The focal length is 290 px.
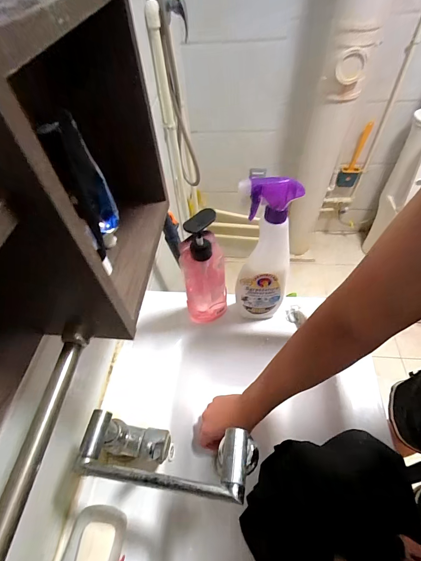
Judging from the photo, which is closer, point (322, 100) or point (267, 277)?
point (267, 277)

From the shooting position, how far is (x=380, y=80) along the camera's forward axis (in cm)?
127.6

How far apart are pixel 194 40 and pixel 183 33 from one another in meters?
0.07

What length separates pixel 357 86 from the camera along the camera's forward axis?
1102mm

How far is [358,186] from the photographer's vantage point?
1.68 meters

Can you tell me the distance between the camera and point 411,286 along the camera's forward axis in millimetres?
288

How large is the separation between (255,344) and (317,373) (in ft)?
0.64

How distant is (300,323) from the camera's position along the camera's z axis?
578 millimetres

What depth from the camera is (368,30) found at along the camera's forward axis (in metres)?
1.10

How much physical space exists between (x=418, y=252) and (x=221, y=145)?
120.7 cm

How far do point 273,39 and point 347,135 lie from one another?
2.093ft

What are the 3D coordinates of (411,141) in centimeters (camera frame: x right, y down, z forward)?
(87.9, -60.3, 129.6)

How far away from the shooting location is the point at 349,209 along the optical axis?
1770mm

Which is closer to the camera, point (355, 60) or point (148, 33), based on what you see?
point (148, 33)

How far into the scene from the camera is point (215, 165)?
142.1 cm

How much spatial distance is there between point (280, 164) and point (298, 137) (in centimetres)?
14.0

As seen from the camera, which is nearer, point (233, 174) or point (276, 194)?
point (276, 194)

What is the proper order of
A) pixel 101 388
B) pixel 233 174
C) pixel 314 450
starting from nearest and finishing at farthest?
pixel 314 450 → pixel 101 388 → pixel 233 174

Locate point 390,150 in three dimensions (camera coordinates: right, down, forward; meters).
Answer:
(0.939, -0.672, 1.545)

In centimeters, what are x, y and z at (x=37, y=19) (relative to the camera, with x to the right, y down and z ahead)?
(-9.0, -13.5, 15.4)

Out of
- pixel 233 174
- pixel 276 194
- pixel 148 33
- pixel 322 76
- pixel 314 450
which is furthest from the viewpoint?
pixel 233 174

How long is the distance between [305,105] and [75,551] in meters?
1.53

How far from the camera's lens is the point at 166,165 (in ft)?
3.10
